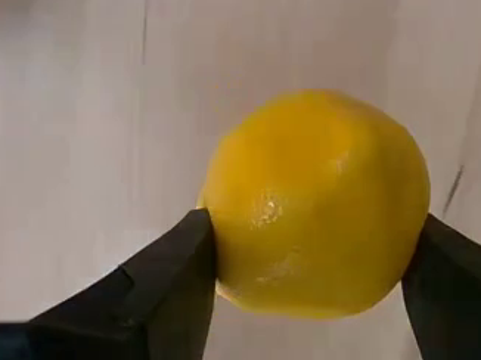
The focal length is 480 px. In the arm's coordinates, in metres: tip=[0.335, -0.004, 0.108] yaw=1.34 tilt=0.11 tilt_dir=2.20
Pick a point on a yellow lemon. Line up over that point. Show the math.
Yellow lemon: at (313, 204)
Going straight down, the gripper lands at: (314, 229)
Error right in the image ~ -0.003 m
Error up in the image ~ 0.015 m
Image right, in the arm's axes = (cos(yaw), sin(yaw)) = (cos(1.34), sin(1.34)) = (0.229, 0.973)
Image up, in the arm's axes = (-sin(yaw), cos(yaw)) = (-0.973, 0.229)
Move = error right * image right + error up * image up = -0.003 * (0.229, 0.973) + 0.015 * (-0.973, 0.229) = (-0.015, 0.001) m
New position = tip + move = (0.335, -0.004) + (-0.015, 0.001) = (0.320, -0.003) m
Length of the move = sqrt((-0.015)**2 + 0.001**2) = 0.015 m
Lined up already (within 0.02 m)? 0.015 < 0.02, so yes
